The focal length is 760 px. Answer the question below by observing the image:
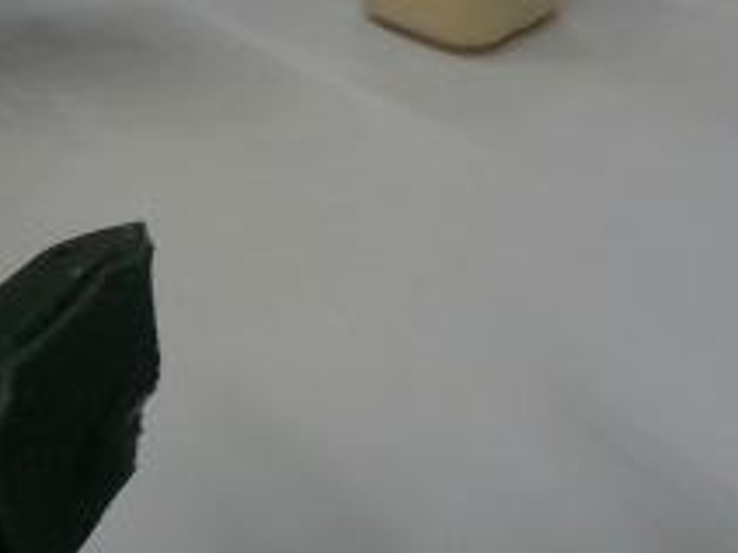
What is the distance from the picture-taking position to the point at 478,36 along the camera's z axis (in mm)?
327

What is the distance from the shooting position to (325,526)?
172 mm

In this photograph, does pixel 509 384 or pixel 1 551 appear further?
pixel 509 384

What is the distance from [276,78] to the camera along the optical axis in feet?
1.073

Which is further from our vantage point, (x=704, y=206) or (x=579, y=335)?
(x=704, y=206)

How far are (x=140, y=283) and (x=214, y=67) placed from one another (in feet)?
0.882

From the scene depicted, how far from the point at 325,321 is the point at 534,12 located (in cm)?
20.1

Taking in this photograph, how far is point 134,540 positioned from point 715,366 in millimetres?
150

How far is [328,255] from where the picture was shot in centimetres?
24.0

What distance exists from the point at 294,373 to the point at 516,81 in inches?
7.00

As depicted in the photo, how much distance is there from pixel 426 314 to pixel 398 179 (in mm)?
67

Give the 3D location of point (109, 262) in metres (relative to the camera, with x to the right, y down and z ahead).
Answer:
(-0.028, -0.002, 0.083)

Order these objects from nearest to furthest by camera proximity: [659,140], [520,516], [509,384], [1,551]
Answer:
[1,551] → [520,516] → [509,384] → [659,140]

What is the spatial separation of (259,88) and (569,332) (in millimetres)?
178

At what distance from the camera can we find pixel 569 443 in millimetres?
185

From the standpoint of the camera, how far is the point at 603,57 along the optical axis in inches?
13.13

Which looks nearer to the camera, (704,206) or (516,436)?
(516,436)

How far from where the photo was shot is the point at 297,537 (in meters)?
0.171

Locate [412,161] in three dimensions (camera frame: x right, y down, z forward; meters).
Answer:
(0.016, -0.042, 0.276)

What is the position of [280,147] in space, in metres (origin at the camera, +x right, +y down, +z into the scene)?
(-0.033, -0.049, 0.285)

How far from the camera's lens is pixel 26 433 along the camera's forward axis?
68 mm

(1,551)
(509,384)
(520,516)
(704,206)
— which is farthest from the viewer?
(704,206)

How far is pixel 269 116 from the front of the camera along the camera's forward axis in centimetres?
30.3
